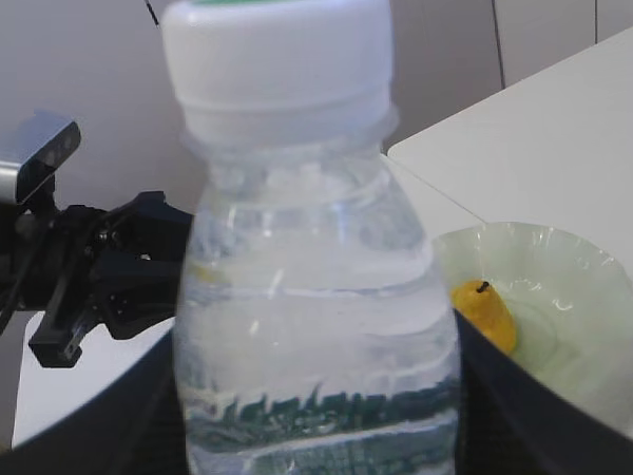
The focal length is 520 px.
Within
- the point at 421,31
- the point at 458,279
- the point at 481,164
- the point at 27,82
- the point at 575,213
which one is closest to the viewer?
the point at 458,279

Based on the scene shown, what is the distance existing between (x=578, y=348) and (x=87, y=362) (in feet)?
1.876

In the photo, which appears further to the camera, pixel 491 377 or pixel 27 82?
pixel 27 82

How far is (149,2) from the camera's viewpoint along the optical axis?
1084 mm

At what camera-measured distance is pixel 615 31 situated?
116.1cm

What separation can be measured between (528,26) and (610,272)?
1.163 metres

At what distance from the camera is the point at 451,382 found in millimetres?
95

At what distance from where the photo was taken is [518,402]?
79mm

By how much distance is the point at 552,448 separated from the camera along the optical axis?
2.65 inches

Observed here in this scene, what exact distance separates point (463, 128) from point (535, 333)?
46.8cm

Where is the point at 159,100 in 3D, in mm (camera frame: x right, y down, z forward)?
(-355, -310, 1170)

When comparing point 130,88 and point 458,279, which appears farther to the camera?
point 130,88

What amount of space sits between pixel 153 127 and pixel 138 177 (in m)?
0.126

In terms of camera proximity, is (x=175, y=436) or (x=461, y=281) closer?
(x=175, y=436)

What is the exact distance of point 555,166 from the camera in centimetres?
71.2

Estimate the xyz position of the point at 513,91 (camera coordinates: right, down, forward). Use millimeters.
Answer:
(357, -265, 928)

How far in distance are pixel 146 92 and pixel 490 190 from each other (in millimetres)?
802

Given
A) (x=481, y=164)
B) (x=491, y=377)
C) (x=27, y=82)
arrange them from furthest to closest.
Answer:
1. (x=27, y=82)
2. (x=481, y=164)
3. (x=491, y=377)

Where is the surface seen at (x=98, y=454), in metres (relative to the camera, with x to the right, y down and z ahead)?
(-0.027, 0.027, 0.067)

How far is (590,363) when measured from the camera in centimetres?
45.7

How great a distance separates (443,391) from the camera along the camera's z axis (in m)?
0.090

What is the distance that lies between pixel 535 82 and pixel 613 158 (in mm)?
300

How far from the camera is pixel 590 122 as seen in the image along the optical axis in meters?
0.770
